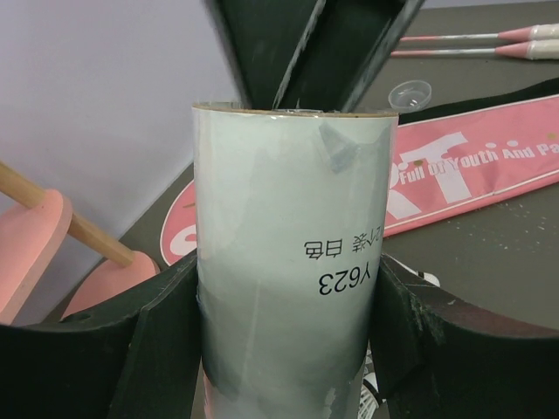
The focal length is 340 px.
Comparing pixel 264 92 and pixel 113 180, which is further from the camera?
pixel 113 180

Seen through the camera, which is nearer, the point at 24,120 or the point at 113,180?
the point at 24,120

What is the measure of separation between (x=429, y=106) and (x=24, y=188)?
0.572 metres

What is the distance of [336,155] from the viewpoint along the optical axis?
0.077m

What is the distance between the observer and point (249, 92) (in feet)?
0.380

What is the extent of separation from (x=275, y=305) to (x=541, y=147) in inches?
17.23

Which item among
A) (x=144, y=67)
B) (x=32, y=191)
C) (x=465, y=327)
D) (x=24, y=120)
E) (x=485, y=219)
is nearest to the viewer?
(x=465, y=327)

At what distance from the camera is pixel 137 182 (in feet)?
2.248

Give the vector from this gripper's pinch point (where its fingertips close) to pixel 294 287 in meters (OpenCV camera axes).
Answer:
(0.002, 0.001, -0.062)

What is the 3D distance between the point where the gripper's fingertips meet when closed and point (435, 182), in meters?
0.328

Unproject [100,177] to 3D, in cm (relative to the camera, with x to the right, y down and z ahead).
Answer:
(-34.3, -6.1, 63.5)

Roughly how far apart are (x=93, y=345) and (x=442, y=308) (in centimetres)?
7.4

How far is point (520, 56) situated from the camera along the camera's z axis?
49.7 cm

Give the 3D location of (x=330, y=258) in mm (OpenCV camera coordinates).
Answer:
(12, 12, 87)

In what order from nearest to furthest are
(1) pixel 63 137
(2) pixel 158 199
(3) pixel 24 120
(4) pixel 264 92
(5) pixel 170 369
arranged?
(5) pixel 170 369
(4) pixel 264 92
(3) pixel 24 120
(1) pixel 63 137
(2) pixel 158 199

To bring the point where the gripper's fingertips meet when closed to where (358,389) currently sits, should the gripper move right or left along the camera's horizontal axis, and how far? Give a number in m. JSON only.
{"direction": "right", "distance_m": 0.026}

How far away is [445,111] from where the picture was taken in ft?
1.632

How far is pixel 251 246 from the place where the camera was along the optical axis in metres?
0.085

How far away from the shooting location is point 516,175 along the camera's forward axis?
0.380 m

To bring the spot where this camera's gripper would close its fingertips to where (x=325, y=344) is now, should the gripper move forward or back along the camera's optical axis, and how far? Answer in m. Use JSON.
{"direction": "back", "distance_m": 0.053}

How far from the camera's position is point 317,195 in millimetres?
79

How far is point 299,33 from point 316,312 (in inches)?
3.26

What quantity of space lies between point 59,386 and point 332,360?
7.0cm

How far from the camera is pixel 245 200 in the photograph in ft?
0.267

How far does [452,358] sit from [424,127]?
473 mm

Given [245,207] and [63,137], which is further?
[63,137]

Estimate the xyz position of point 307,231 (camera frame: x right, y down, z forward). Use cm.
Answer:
(0.6, 0.5, 8.2)
